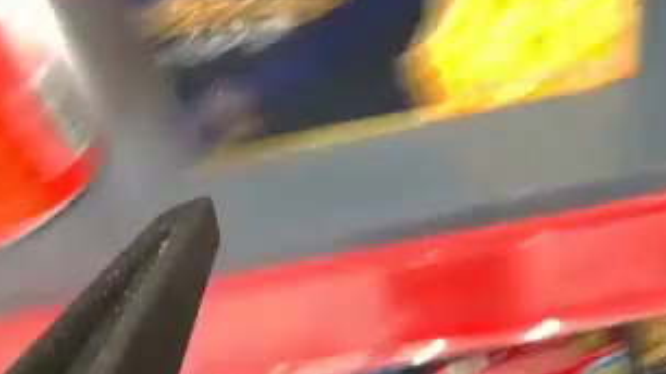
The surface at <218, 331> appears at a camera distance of 9in.
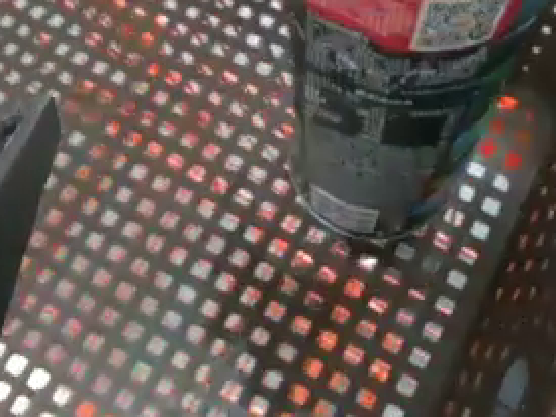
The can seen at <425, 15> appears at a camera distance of 4in.
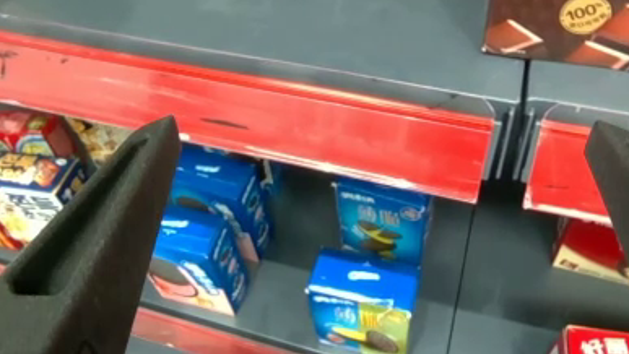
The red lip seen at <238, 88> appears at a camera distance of 10in.
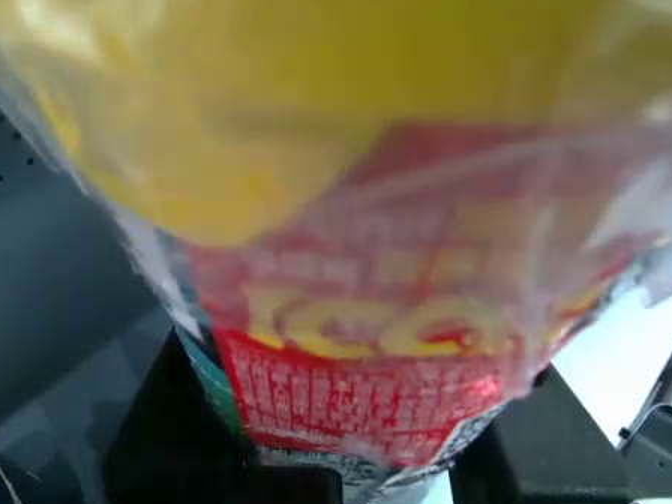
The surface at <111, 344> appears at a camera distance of 11in.
